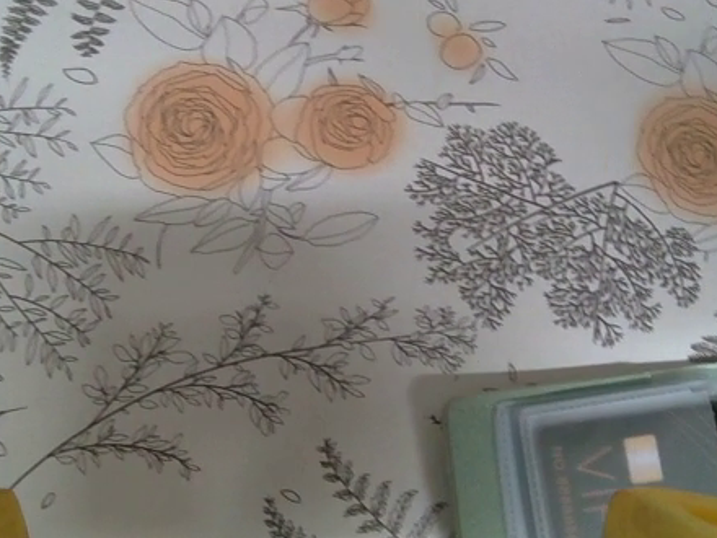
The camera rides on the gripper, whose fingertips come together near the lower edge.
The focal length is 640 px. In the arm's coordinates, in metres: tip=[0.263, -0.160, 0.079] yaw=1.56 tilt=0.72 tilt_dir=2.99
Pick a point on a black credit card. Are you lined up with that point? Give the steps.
Black credit card: pixel (681, 447)
Going straight down, the gripper lands at: (307, 487)
Offset right in the picture ≈ 0.092 m
Offset up in the picture ≈ 0.008 m
Picture right, in the arm's axes = (cos(yaw), sin(yaw)) = (cos(1.56), sin(1.56)) = (0.011, 1.000)
Picture up, in the arm's axes = (-sin(yaw), cos(yaw)) = (-1.000, 0.011)
Move = offset right * picture right + offset up * picture up = 0.092 * (0.011, 1.000) + 0.008 * (-1.000, 0.011) = (-0.007, 0.092) m
Target = tip + move = (0.263, -0.160) + (-0.007, 0.092) = (0.256, -0.068) m
Length of the move = sqrt((-0.007)^2 + 0.092^2) = 0.092 m
Lined up (within 0.02 m)? 0.092 >= 0.02, so no
